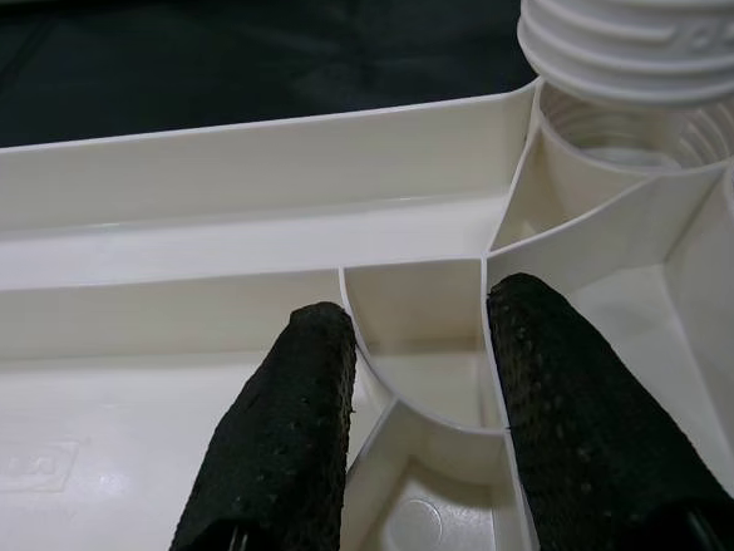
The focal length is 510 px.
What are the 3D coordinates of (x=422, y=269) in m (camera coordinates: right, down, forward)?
(0.011, -0.001, 0.104)

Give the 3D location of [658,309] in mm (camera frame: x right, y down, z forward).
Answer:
(73, 8, 123)

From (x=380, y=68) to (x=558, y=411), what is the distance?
15.8cm

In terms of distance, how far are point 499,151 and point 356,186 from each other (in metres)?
0.044

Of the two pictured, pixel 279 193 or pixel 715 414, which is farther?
pixel 279 193

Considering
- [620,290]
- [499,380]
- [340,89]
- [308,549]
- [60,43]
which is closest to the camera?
[308,549]

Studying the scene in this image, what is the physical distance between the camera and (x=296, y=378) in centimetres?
7.0

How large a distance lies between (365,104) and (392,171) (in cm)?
4.3

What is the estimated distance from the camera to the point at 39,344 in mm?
141

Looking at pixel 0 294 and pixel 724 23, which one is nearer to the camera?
pixel 724 23

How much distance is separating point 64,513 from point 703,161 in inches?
6.86

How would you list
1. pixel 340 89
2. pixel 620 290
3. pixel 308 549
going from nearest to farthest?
pixel 308 549 < pixel 620 290 < pixel 340 89

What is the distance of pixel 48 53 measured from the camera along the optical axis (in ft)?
0.786

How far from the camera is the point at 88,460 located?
4.93 inches

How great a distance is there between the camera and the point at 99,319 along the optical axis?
131 mm

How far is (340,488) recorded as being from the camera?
77 mm

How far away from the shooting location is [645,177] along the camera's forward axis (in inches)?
4.09

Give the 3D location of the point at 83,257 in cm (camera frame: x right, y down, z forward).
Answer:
(-9.3, -0.6, 16.9)

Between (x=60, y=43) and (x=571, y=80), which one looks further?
(x=60, y=43)

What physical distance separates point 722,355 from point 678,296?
0.069 ft

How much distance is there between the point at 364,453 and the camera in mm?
94

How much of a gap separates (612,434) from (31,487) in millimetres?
131

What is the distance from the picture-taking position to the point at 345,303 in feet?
0.352
